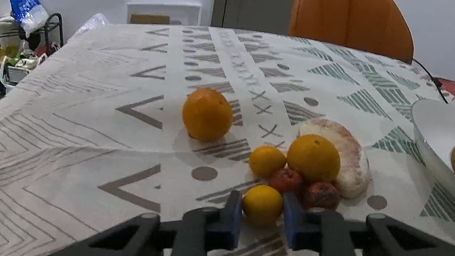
Q1. What's the grasp width for the small orange fruit @ x=207, y=117?
A1. 38 millimetres

